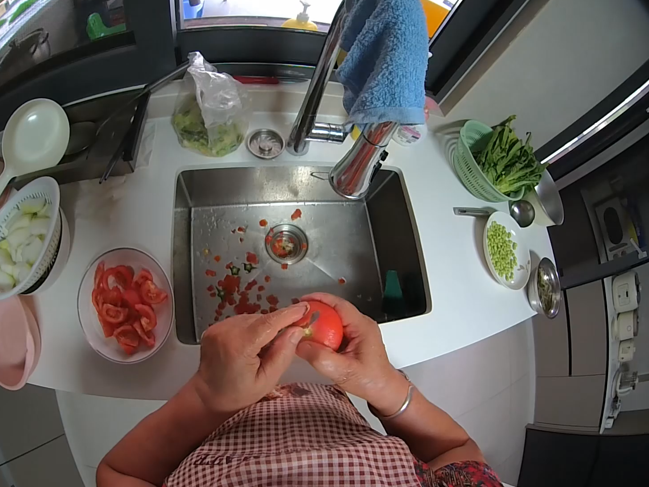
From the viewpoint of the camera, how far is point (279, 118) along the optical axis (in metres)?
0.642

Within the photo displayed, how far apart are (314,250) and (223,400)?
0.600 metres

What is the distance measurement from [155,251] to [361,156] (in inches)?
16.68

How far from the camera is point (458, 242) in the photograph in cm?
67.3

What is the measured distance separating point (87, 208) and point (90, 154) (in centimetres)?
15.6

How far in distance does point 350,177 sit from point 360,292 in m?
0.553

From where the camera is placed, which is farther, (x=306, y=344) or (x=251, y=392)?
(x=306, y=344)

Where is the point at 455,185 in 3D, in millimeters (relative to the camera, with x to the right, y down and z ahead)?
(383, -170, 724)

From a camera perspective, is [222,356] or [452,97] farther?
[452,97]

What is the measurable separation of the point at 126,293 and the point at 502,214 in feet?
3.211

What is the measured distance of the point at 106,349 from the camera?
360mm

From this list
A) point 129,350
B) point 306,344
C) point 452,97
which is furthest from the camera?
point 452,97

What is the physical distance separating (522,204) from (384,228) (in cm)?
50.8

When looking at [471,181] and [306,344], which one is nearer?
[306,344]

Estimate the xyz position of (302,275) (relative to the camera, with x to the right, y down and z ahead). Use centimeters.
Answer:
(-6.2, 9.0, 77.9)

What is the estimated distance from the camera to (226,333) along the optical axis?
254 millimetres

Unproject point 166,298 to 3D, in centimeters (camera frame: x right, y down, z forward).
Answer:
(-27.9, 9.6, 42.1)

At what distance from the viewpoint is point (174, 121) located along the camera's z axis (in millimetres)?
533

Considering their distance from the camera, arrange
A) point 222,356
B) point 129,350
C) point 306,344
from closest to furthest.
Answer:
point 222,356
point 306,344
point 129,350

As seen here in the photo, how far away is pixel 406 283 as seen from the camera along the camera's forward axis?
28.01 inches

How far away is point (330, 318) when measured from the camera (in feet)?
0.935

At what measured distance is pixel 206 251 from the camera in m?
0.732

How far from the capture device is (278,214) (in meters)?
0.816
